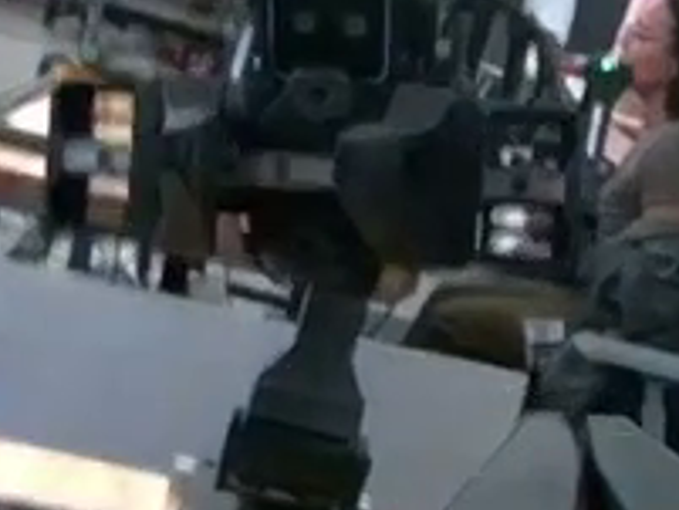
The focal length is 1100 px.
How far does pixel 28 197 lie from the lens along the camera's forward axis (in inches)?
67.02

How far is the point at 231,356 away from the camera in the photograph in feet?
5.39

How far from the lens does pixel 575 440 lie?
9.5 centimetres

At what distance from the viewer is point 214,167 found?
37.6 centimetres

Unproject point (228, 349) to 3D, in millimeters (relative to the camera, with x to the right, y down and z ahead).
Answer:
(-158, 140, 1644)

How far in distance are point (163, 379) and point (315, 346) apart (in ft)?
3.30

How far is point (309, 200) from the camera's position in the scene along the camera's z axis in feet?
1.30

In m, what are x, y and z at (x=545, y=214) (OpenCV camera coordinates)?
(0.074, -0.014, 0.386)

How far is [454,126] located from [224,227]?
93 mm

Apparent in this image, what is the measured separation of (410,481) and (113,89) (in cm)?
142.1

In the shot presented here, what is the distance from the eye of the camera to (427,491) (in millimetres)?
1752

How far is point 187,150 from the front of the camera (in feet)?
1.18

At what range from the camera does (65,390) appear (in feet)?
5.49

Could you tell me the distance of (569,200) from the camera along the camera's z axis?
37.8 centimetres

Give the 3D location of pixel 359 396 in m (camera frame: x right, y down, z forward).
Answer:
(0.014, 0.088, 0.679)
